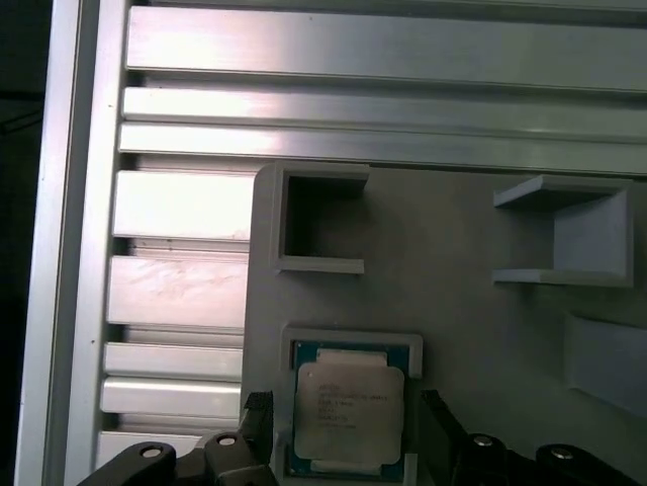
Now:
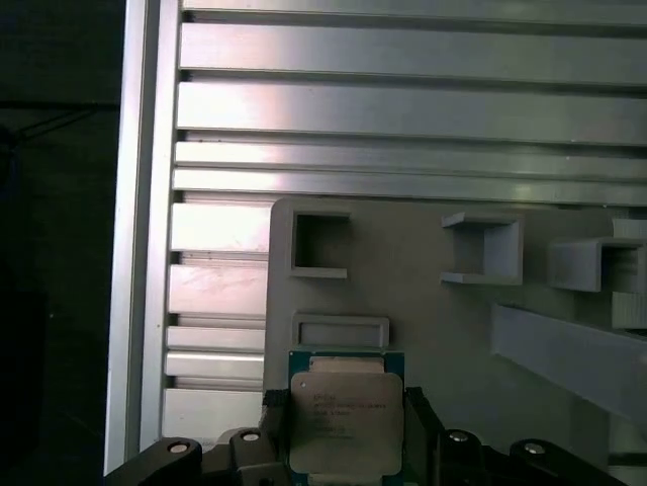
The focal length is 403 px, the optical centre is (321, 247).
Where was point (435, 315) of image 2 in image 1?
[485, 331]
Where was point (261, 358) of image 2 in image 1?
[236, 389]
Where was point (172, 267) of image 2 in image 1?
[114, 259]
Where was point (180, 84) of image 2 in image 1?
[132, 8]
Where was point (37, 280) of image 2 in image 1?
[15, 284]
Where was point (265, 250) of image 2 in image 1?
[245, 237]
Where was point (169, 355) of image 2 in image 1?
[107, 384]
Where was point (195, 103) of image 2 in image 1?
[153, 34]
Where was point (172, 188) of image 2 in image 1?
[118, 150]
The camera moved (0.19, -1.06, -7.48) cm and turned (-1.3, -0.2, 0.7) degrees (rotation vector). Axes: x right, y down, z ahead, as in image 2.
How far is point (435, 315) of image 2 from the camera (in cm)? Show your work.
Match in image 1: (485, 331)
Lens distortion: small
Without the rotation = (485, 331) rotated by (1.3, 0.2, -0.7) degrees = (487, 320)
Shift in x = 487 - 435 = 52 px
Pixels from centre = 487 - 321 = 166 px
Depth = (focal length × move right - pixels from centre × move ahead) / shift = (403 × 0.19 - 166 × (-7.48)) / 52 = (76.57 - (-1241.68)) / 52 = 1318.25 / 52 = 25.4 cm
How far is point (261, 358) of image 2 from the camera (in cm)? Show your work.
Match in image 1: (236, 389)
Lens distortion: small
Without the rotation = (236, 389) rotated by (1.3, 0.2, -0.7) degrees = (240, 380)
Shift in y = 380 - 358 = 22 px
Pixels from centre = 380 - 247 = 133 px
Depth = (focal length × move down - pixels from centre × move ahead) / shift = (403 × (-1.06) - 133 × (-7.48)) / 22 = (-427.18 - (-994.84)) / 22 = 567.66 / 22 = 25.8 cm
